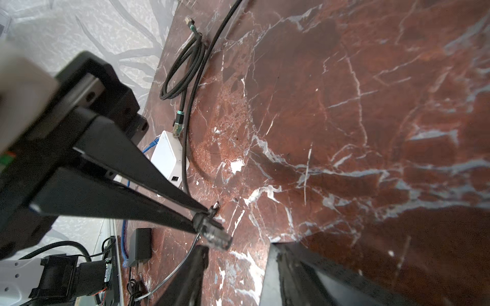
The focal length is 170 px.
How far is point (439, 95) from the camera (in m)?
0.09
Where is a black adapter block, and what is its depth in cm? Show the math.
Position in the image: (140, 242)
Opposite edges: (129, 247), (151, 247)
Apparent size = 151 - 129 = 22 px
Real size ≈ 3.5 cm
Distance = focal length · real size / apparent size = 170 · 3.5 / 22 = 27.0 cm
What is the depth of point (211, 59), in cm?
29.1
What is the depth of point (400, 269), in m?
0.08
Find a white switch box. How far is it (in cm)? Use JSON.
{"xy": [166, 160], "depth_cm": 28.1}
